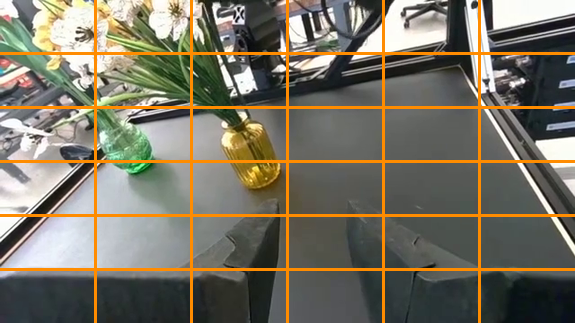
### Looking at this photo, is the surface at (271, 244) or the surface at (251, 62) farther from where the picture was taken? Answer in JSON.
{"estimate": "surface at (251, 62)"}

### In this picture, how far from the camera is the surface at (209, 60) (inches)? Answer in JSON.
{"estimate_in": 11.8}

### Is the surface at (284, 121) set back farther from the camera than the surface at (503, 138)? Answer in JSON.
{"estimate": true}

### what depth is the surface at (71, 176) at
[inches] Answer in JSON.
{"estimate_in": 23.1}

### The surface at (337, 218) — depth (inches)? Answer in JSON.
{"estimate_in": 12.9}

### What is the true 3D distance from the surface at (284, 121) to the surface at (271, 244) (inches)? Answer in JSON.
{"estimate_in": 18.2}

